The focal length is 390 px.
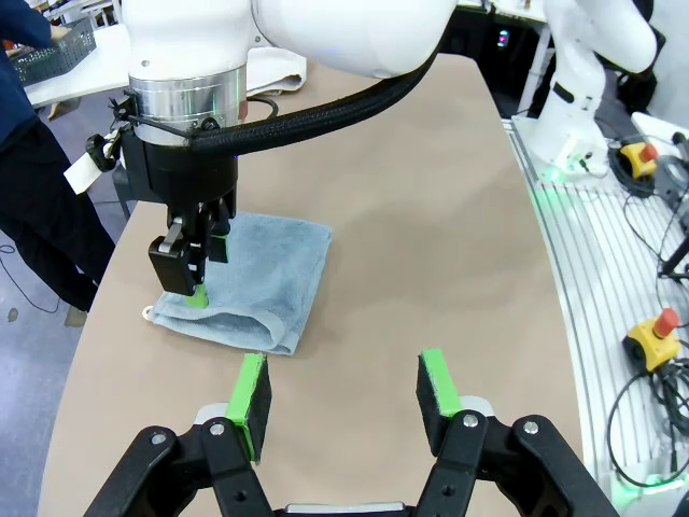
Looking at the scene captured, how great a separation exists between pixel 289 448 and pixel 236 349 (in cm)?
12.4

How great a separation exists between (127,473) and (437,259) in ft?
1.436

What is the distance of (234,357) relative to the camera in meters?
0.406

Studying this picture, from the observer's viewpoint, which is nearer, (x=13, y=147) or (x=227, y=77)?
(x=227, y=77)

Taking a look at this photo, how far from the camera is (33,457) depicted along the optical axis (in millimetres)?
1056

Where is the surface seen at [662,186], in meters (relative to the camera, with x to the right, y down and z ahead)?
(0.824, -0.206, 0.749)

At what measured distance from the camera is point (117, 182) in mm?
1278

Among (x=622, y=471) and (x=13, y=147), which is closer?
(x=622, y=471)

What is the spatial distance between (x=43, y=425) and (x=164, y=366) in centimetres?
134.4

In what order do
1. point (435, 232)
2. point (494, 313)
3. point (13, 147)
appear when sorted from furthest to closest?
1. point (13, 147)
2. point (435, 232)
3. point (494, 313)

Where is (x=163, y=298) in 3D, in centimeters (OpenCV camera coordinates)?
(-22.0, 3.9, 44.5)

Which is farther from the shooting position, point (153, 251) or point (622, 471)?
point (622, 471)

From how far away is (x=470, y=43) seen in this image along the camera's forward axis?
1595mm

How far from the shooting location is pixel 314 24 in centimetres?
18.7

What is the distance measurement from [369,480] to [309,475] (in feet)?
0.188

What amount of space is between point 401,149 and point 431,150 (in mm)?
49

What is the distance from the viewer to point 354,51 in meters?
0.197

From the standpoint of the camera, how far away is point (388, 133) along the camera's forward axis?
62.3 centimetres

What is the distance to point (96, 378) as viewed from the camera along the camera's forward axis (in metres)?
0.386

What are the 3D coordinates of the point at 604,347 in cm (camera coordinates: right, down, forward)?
(43.7, 13.4, 54.1)

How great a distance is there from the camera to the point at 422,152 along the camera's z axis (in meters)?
0.594

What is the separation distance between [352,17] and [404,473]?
367 millimetres

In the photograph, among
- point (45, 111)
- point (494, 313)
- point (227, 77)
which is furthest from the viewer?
point (45, 111)
